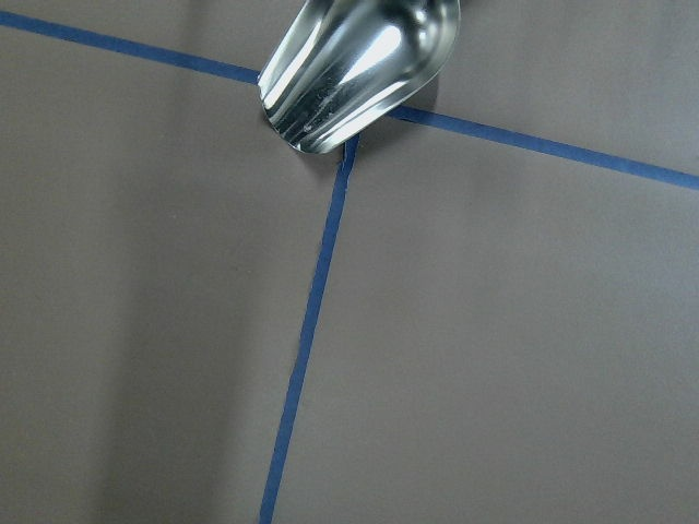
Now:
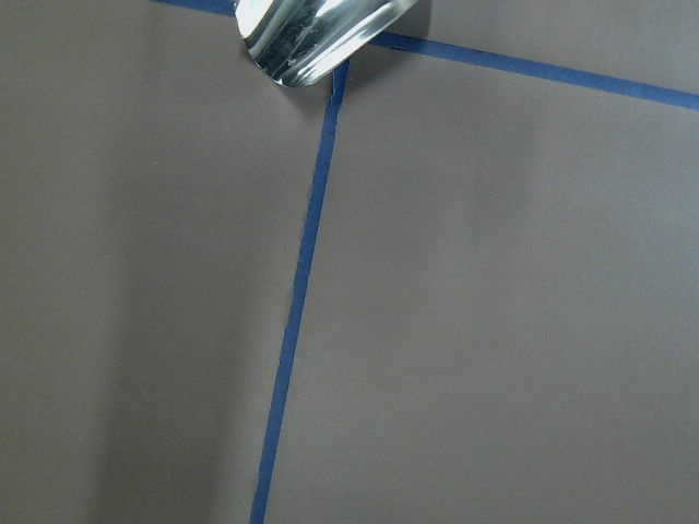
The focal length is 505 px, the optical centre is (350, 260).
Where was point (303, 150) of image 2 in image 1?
[314, 208]
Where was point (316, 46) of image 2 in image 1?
[332, 115]
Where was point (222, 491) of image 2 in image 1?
out of view
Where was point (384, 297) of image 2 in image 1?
[385, 349]
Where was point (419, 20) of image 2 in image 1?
[427, 94]
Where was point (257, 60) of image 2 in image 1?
[276, 126]
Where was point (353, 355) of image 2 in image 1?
[353, 403]
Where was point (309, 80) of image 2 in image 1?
[326, 147]
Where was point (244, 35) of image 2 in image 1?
[265, 103]
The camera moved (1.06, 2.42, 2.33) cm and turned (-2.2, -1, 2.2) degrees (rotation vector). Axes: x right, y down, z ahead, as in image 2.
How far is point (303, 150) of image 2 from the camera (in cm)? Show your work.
Match in image 1: (314, 208)
Lens distortion: small
With the camera's turn undone = (314, 208) rotated by (2.2, 1, -2.2) degrees = (320, 190)
Shift in y = 190 - 150 = 40 px
Pixels from centre = 190 - 260 = -70 px
Depth = (focal length × move down - pixels from centre × move ahead) / shift = (505 × 2.42 - (-70) × 2.33) / 40 = (1222.1 - (-163.1)) / 40 = 1385.2 / 40 = 34.6 cm
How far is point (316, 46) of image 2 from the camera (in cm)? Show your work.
Match in image 1: (332, 115)
Lens distortion: small
With the camera's turn undone = (332, 115) rotated by (2.2, 1, -2.2) degrees = (335, 95)
Shift in y = 95 - 46 = 49 px
Pixels from centre = 95 - 260 = -165 px
Depth = (focal length × move down - pixels from centre × move ahead) / shift = (505 × 2.42 - (-165) × 2.33) / 49 = (1222.1 - (-384.45)) / 49 = 1606.55 / 49 = 32.8 cm
